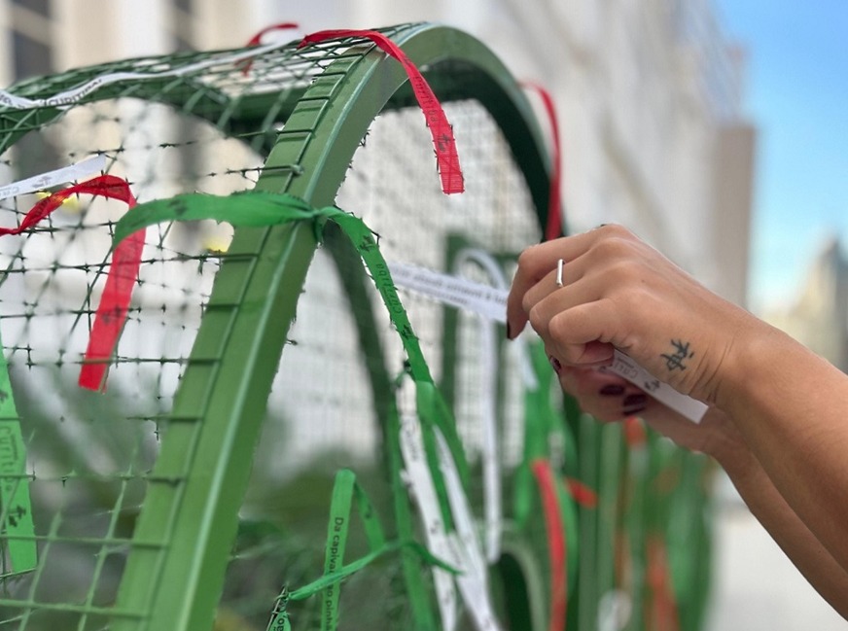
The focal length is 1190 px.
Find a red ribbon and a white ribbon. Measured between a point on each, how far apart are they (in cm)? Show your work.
Red ribbon: at (424, 103), depth ~ 57.8 cm
White ribbon: at (497, 310), depth ~ 70.6 cm
Gap in the image plane ~ 10.9 cm
Depth gap = 70.6 - 57.8 = 12.8 cm
Total distance = sqrt(gap in the image plane**2 + depth gap**2) = sqrt(10.9**2 + 12.8**2) = 16.8 cm
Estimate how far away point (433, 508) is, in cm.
71.3
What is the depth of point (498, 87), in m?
0.799
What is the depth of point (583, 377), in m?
0.718
